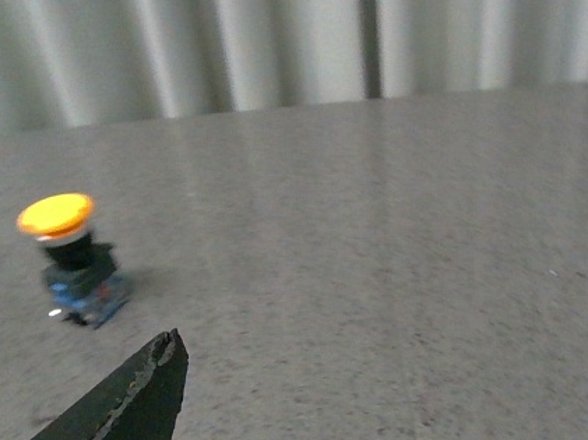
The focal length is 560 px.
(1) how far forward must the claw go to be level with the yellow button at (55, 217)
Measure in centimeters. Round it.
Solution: 19
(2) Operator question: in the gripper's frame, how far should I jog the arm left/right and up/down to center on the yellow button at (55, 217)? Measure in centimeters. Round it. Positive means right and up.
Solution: [-17, -8]
